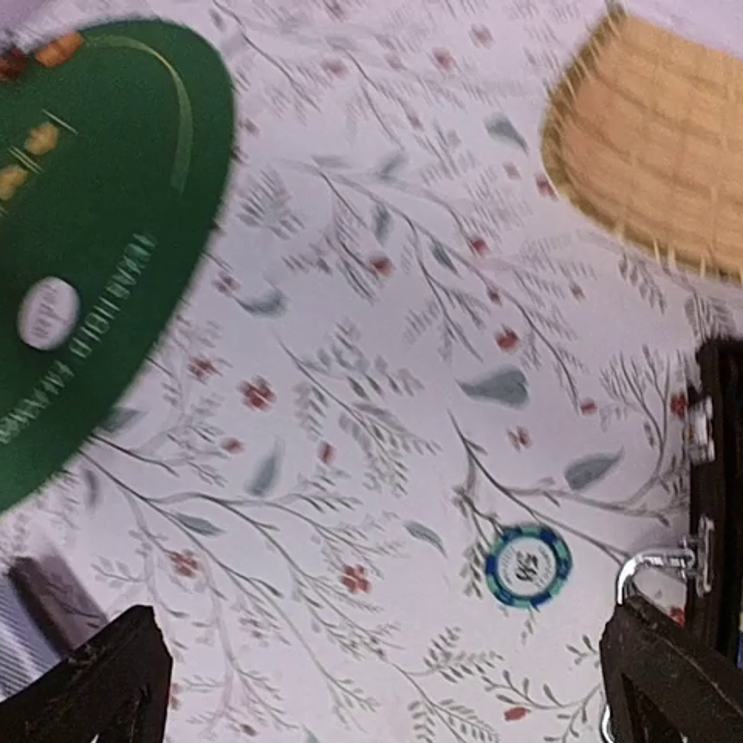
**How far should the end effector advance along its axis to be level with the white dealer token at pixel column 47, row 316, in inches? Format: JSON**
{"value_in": 8.5}

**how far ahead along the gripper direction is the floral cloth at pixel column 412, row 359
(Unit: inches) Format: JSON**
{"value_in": 6.9}

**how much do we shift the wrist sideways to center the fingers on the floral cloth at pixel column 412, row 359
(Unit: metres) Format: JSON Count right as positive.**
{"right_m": 0.016}

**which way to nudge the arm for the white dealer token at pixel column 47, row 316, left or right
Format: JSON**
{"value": "left"}

